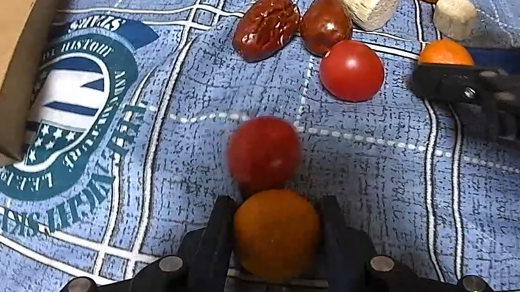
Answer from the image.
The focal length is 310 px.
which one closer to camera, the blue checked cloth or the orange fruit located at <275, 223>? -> Of the two, the blue checked cloth and the orange fruit located at <275, 223>, the one nearest the camera is the orange fruit.
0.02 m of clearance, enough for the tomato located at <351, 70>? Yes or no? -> No
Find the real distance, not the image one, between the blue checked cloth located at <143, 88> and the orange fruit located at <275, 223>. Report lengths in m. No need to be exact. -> The 3D distance between the blue checked cloth located at <143, 88> and the orange fruit located at <275, 223> comes to 0.09 m.
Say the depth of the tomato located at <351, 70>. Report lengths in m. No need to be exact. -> The tomato located at <351, 70> appears at a camera distance of 0.14 m.
